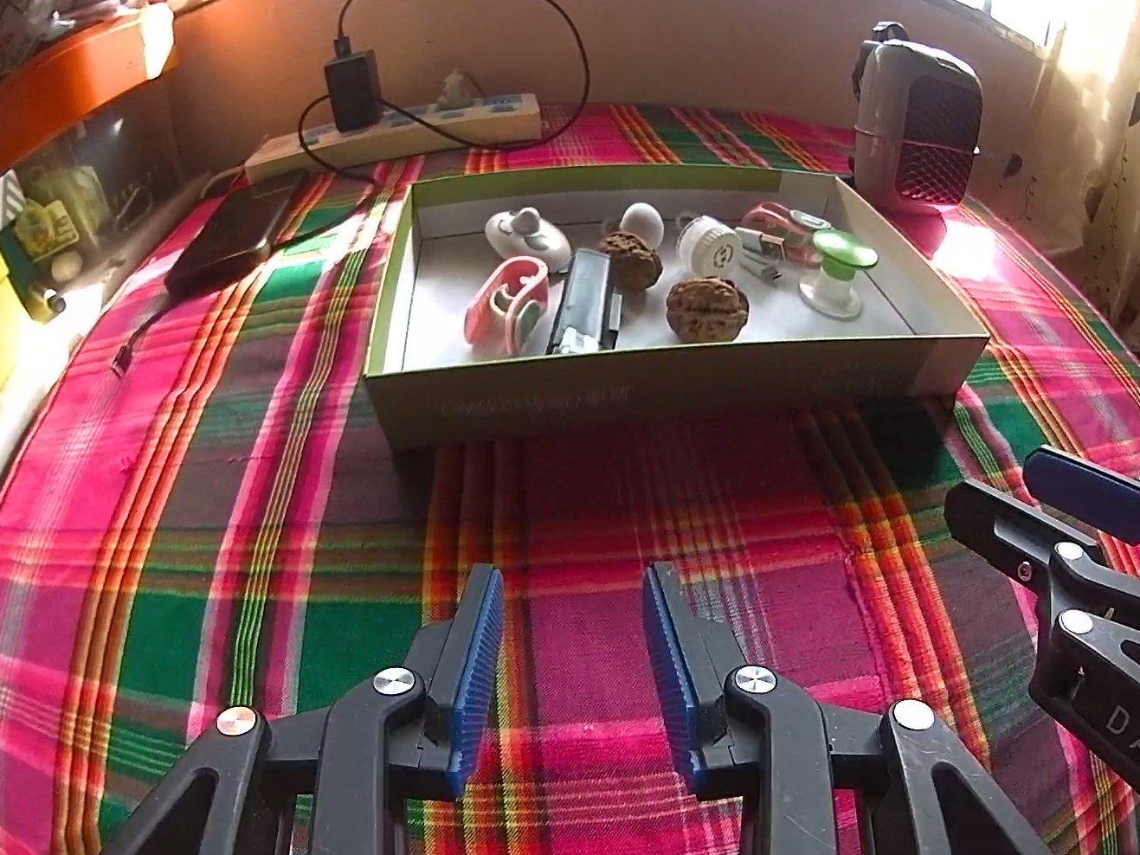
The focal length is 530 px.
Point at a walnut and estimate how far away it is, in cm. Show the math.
Location: (707, 309)
Edge pixels: (666, 311), (748, 308)
Size in the image = √((748 − 666)² + (311 − 308)²) = 82 px
Actual size ≈ 3.2 cm
Depth = focal length × actual size ÷ size in the image = 530 × 3.2 ÷ 82 = 20.7 cm
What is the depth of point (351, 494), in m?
0.17
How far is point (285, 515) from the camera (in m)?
0.16
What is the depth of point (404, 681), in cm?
7.7
